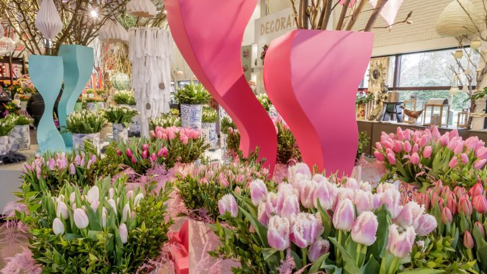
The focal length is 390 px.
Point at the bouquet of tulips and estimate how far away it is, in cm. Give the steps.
Pixel: (432, 157)
Opposite edges: (374, 151), (486, 161)
Size in pixels = √((486 − 374)² + (161 − 151)²) = 112 px
True size ≈ 55.2 cm
Depth = focal length × true size / size in pixels = 390 × 55.2 / 112 = 192.2 cm
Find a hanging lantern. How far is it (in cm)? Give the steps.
Pixel: (113, 32)
Opposite edges: (99, 30), (128, 34)
Size in pixels = √((128 − 99)² + (34 − 30)²) = 29 px
True size ≈ 30.4 cm
Depth = focal length × true size / size in pixels = 390 × 30.4 / 29 = 408.8 cm
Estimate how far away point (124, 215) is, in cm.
136.4
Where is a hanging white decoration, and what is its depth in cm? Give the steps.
Pixel: (150, 71)
Opposite edges: (147, 133), (150, 28)
Size in pixels = √((150 − 147)² + (133 − 28)²) = 105 px
True size ≈ 110.4 cm
Depth = focal length × true size / size in pixels = 390 × 110.4 / 105 = 410.1 cm
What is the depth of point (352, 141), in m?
1.95
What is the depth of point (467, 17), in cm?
581.3
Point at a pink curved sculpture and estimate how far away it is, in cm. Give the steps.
Pixel: (319, 92)
Opposite edges: (311, 31), (329, 173)
Size in pixels = √((329 − 311)² + (173 − 31)²) = 143 px
True size ≈ 68.6 cm
Depth = focal length × true size / size in pixels = 390 × 68.6 / 143 = 187.1 cm
